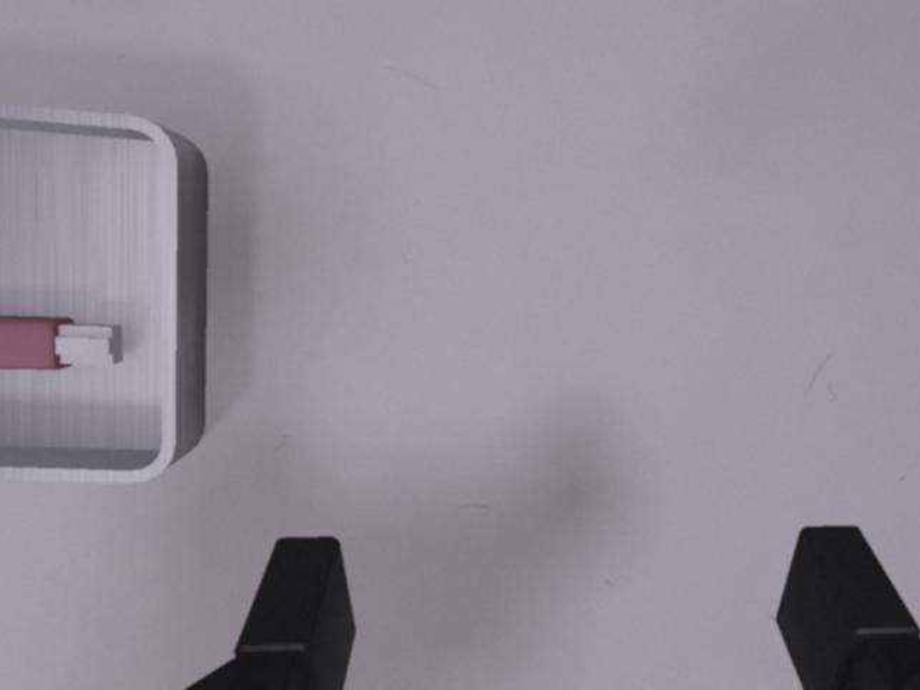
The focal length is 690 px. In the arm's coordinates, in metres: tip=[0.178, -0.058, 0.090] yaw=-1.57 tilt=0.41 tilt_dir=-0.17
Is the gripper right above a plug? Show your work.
Plug: at (25, 342)
Spot straight below the gripper: (512, 418)
Gap right in the image ≈ -0.145 m
Gap up in the image ≈ 0.031 m
Image right, in the arm's axes = (cos(yaw), sin(yaw)) = (cos(-1.57), sin(-1.57)) = (0.001, -1.000)
Image up, in the arm's axes = (-sin(yaw), cos(yaw)) = (1.000, 0.001)
Move = gap right × image right + gap up × image up = -0.145 × (0.001, -1.000) + 0.031 × (1.000, 0.001) = (0.031, 0.145) m
Target = tip + move = (0.178, -0.058) + (0.031, 0.145) = (0.209, 0.087) m
Length of the move = √(0.031² + 0.145²) = 0.148 m
Lined up (within 0.02 m)? 0.148 ≥ 0.02, so no
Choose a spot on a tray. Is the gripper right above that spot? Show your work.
Tray: at (82, 260)
Spot straight below the gripper: (512, 418)
Gap right in the image ≈ -0.134 m
Gap up in the image ≈ 0.055 m
Image right, in the arm's axes = (cos(yaw), sin(yaw)) = (cos(-1.57), sin(-1.57)) = (0.001, -1.000)
Image up, in the arm's axes = (-sin(yaw), cos(yaw)) = (1.000, 0.001)
Move = gap right × image right + gap up × image up = -0.134 × (0.001, -1.000) + 0.055 × (1.000, 0.001) = (0.055, 0.134) m
Target = tip + move = (0.178, -0.058) + (0.055, 0.134) = (0.233, 0.076) m
Length of the move = √(0.055² + 0.134²) = 0.145 m
Lined up (within 0.02 m)? 0.145 ≥ 0.02, so no
